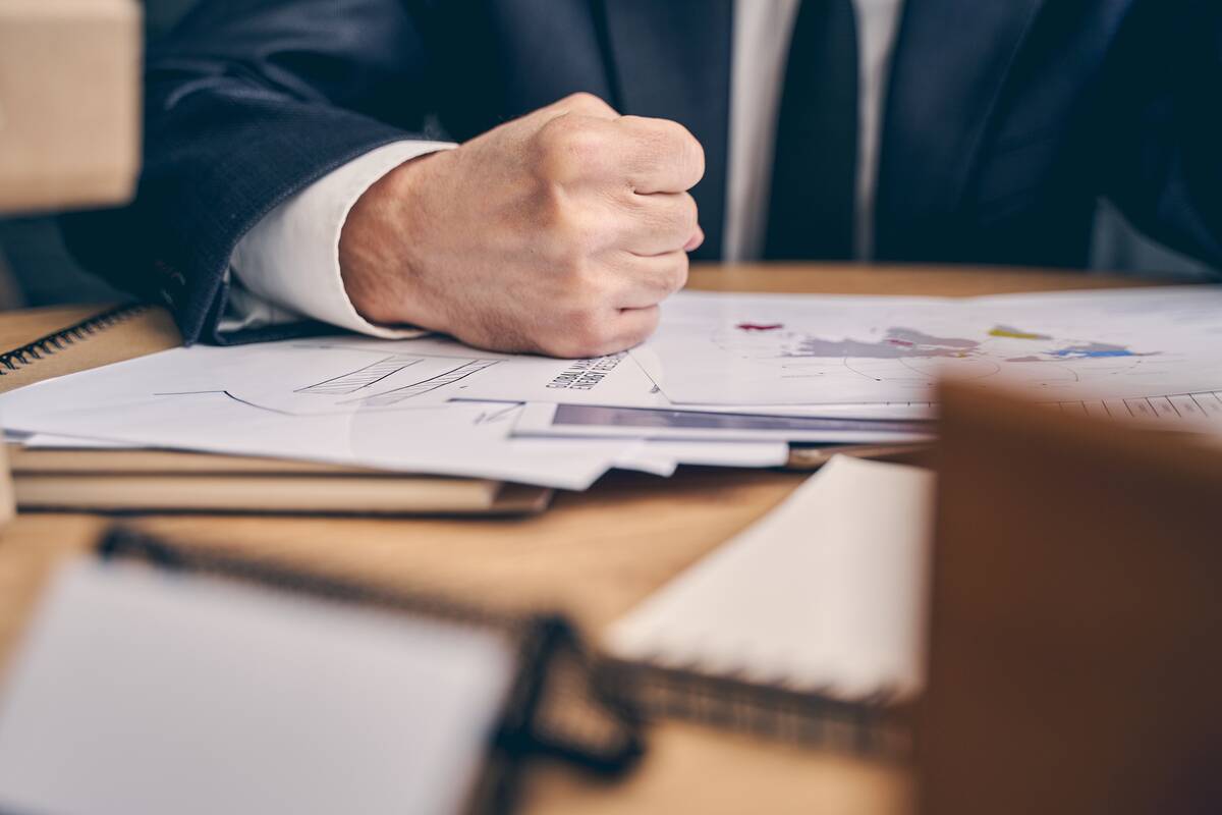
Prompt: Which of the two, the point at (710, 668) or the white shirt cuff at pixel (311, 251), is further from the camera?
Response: Of the point at (710, 668) and the white shirt cuff at pixel (311, 251), the one with the larger depth is the white shirt cuff at pixel (311, 251).

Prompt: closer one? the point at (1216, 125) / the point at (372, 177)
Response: Weighing the point at (1216, 125) against the point at (372, 177) for camera distance, the nearer is the point at (372, 177).

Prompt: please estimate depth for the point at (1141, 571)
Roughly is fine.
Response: The point at (1141, 571) lies at roughly 6 inches from the camera.

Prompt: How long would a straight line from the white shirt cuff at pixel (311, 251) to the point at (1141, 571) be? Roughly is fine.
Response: The 3D distance between the white shirt cuff at pixel (311, 251) and the point at (1141, 571) comes to 11 inches.

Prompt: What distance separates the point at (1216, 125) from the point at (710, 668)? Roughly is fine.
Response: Measured point to point, the point at (1216, 125) and the point at (710, 668) are 17 inches apart.

